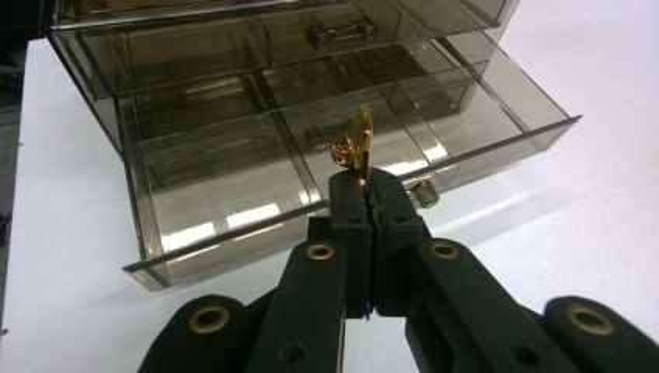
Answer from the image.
(1) Which has the lower depth value, the spot at pixel (448, 195) or the handle at (339, 33)?
Solution: handle at (339, 33)
(2) Which is at a greater distance from the camera, the small knob at (425, 193) or the spot at pixel (338, 126)?
Solution: spot at pixel (338, 126)
(3) In terms of distance from the camera, by what margin does the spot at pixel (251, 199) exceed the spot at pixel (98, 118), in centimeters? Just the number.
Solution: 5.6
(4) What's the front-to-back distance from the spot at pixel (468, 283) to the spot at pixel (549, 216), relative to the camera, in centimeters? Just the number.
Solution: 15.3
(5) Checking: how far is the spot at pixel (254, 257) from my camera right now, in centimeters? Just the number.
Solution: 18.5
(6) How far is the spot at pixel (448, 195) from the small knob at (425, 193), in centimeters? Just the number.
Solution: 7.0
(7) How long would a straight line from the handle at (339, 33) to the spot at pixel (468, 283) be, in centimeters? Just the number.
Solution: 13.8
